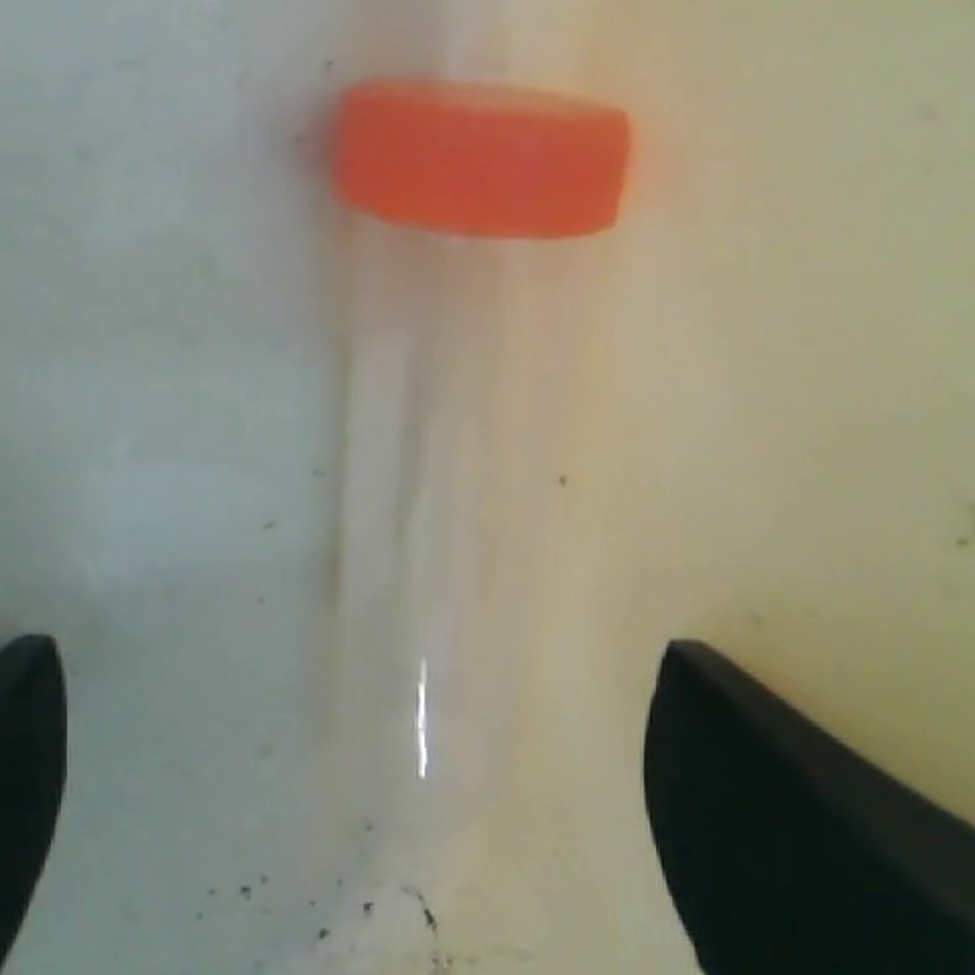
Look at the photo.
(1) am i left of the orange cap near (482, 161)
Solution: yes
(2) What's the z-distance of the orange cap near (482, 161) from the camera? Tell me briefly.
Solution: The camera is 11.0 cm from the orange cap near (482, 161).
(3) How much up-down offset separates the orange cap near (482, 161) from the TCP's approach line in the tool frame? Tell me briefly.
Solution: Approximately 6.3 cm up.
